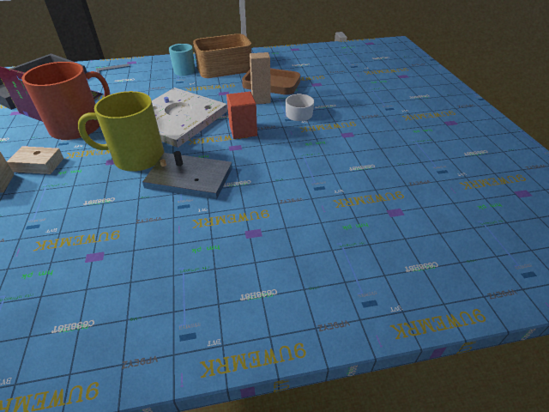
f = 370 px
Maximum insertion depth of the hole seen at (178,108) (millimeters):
8
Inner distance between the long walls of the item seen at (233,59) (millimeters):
74
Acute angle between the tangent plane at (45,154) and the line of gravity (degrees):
89
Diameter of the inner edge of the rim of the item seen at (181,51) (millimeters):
41
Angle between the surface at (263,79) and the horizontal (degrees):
90
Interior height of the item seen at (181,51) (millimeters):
52
